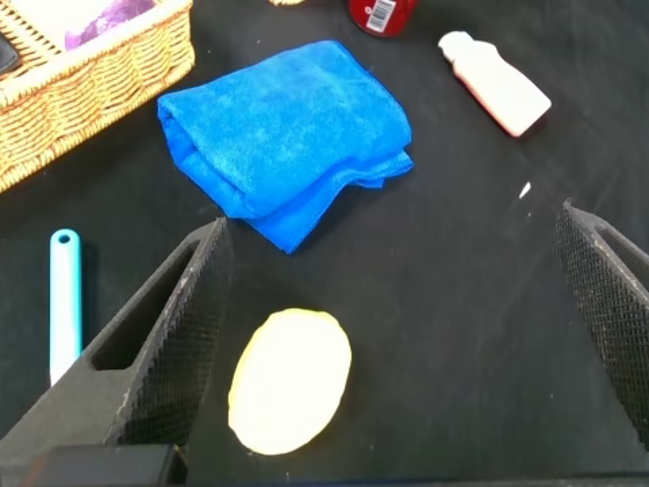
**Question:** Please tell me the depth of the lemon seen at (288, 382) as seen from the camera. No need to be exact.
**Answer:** 0.23 meters

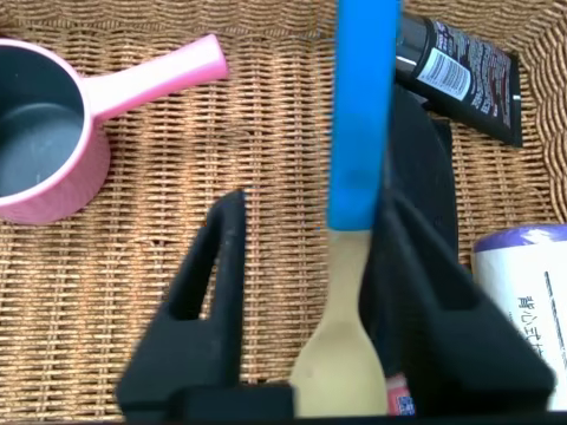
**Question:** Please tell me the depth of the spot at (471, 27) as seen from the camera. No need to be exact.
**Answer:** 0.26 meters

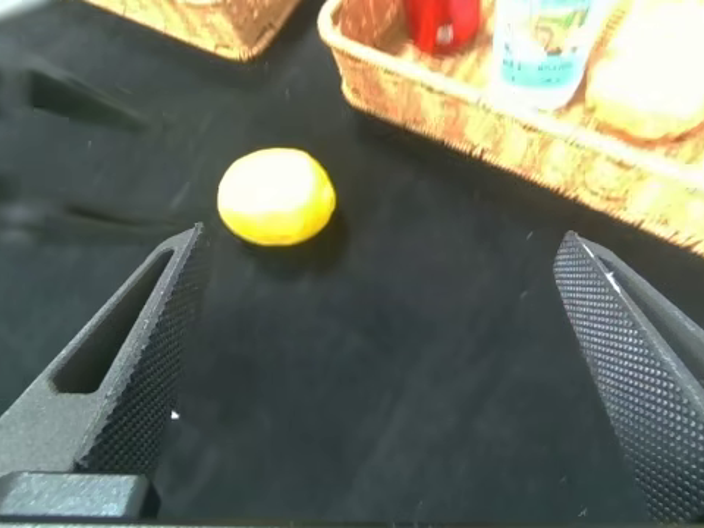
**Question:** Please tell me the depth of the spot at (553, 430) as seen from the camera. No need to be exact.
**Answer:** 0.27 meters

